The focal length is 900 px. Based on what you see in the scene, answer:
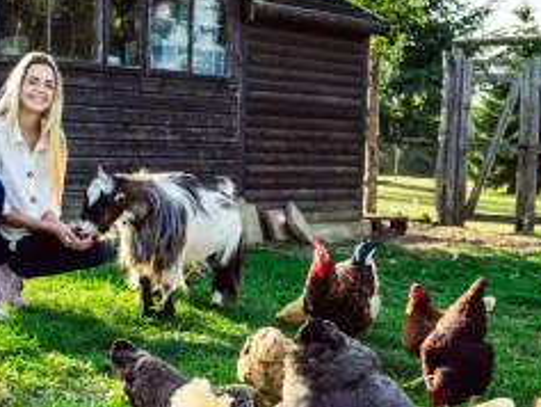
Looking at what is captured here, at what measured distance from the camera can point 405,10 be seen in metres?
22.7

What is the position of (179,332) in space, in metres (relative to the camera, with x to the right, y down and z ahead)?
(-0.69, 0.97, 6.78)

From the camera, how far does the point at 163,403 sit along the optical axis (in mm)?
4003

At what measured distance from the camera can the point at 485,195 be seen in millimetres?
27579

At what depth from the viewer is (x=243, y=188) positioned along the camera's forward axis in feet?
47.1

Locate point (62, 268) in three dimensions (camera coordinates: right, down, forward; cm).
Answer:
(-166, 52, 707)

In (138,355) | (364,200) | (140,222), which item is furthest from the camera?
(364,200)

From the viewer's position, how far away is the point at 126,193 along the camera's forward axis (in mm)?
7327

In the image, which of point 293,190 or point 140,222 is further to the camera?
point 293,190

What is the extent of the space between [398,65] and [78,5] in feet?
56.2

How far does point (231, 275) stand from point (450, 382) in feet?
10.4

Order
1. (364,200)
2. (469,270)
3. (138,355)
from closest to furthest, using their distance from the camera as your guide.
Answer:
(138,355)
(469,270)
(364,200)

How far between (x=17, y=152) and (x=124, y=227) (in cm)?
111

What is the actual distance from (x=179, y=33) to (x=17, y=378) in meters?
8.80

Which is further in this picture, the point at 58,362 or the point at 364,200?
the point at 364,200

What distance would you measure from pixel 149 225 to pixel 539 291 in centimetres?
496

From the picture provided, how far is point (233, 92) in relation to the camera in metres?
14.0

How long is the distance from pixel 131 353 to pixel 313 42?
1183 cm

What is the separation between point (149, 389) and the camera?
4059mm

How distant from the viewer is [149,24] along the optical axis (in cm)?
1283

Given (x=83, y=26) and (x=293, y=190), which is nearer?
(x=83, y=26)

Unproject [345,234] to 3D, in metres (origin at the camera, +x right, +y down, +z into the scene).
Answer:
(1.27, 0.53, 15.85)

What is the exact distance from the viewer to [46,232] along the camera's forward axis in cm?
676
